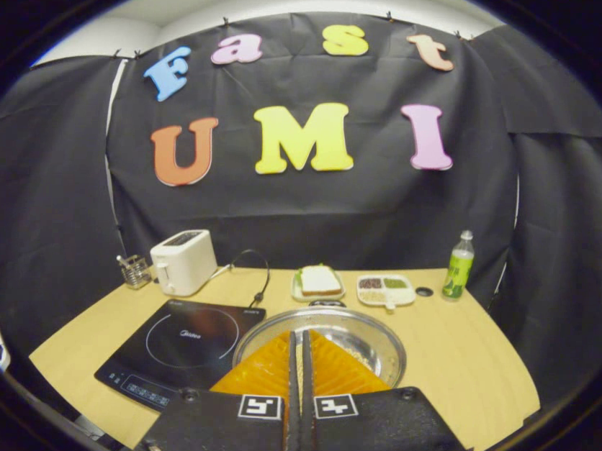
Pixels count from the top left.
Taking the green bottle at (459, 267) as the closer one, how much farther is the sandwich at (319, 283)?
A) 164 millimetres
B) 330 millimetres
A

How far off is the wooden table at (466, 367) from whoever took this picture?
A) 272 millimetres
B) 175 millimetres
A

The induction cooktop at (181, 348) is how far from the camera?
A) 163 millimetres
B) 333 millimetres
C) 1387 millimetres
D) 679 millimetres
B

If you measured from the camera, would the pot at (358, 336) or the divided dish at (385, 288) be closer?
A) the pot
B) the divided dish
A

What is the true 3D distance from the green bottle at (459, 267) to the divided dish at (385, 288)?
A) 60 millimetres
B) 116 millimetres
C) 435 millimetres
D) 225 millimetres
D

